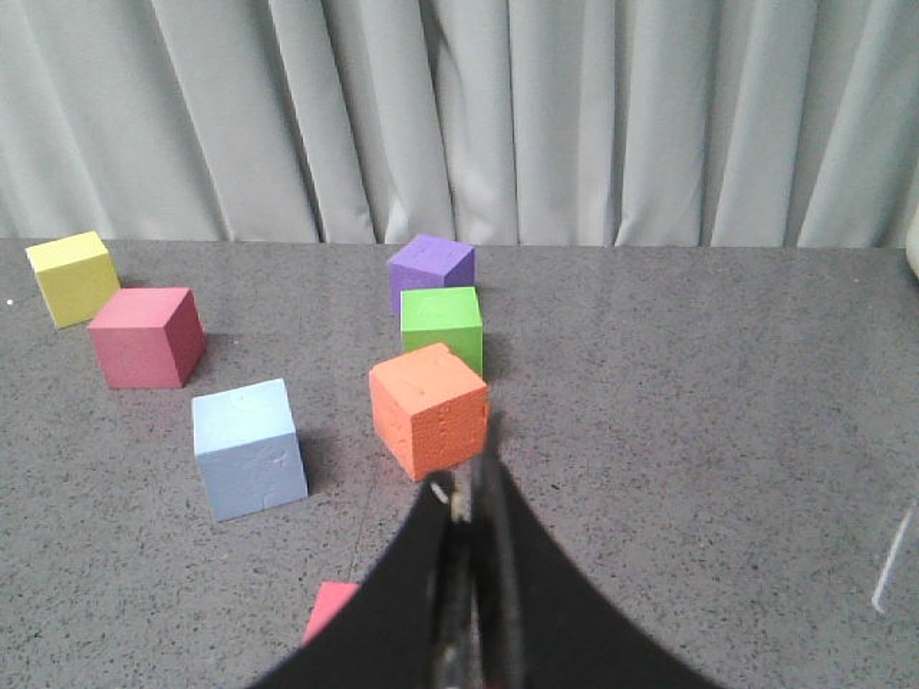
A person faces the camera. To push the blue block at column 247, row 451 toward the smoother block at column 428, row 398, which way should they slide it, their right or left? left
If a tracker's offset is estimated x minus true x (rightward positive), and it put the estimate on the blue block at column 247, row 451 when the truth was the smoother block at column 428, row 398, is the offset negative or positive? negative
